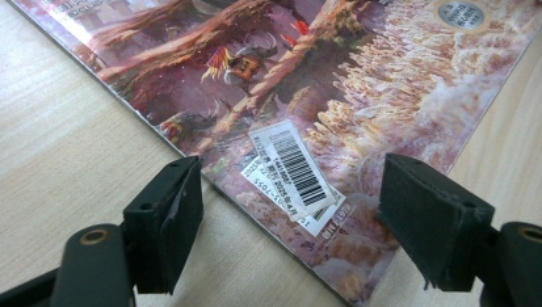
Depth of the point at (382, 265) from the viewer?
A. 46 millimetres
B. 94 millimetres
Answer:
B.
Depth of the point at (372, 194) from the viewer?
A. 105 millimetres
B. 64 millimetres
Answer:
A.
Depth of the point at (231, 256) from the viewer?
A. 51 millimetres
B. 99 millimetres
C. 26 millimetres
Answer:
B.
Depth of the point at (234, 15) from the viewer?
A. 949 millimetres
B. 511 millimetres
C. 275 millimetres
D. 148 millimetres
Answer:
D.
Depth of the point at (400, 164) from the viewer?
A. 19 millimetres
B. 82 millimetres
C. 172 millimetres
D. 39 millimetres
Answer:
B.
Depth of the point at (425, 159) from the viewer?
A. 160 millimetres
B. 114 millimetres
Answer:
B.
